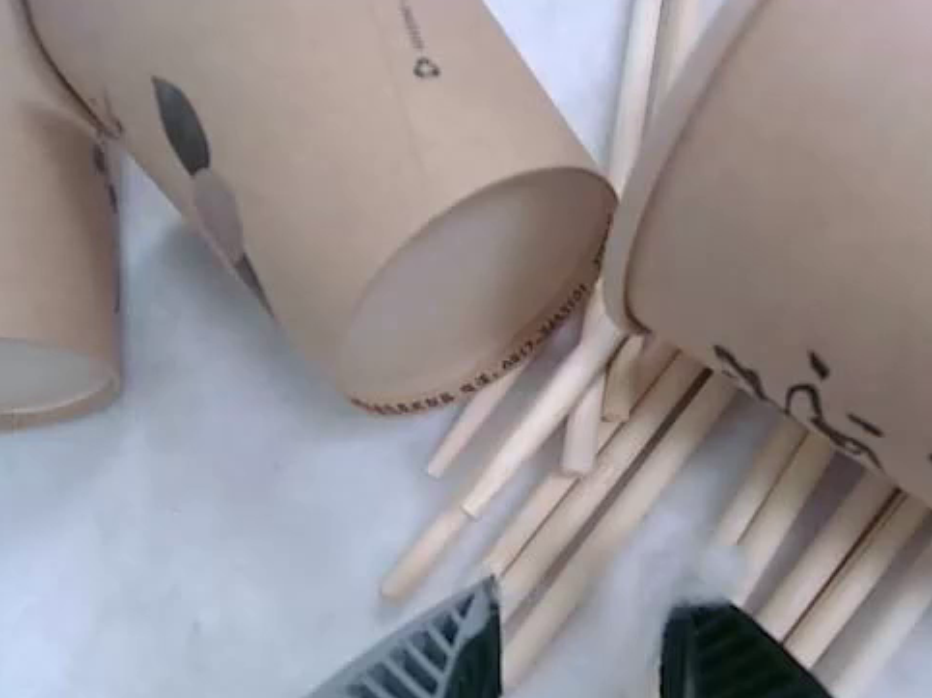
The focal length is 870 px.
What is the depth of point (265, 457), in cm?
17.2
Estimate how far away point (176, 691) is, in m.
0.162
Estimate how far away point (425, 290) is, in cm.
12.2
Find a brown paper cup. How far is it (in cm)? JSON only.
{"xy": [26, 348], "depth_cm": 15.1}
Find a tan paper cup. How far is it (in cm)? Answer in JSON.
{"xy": [892, 213], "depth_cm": 8.4}
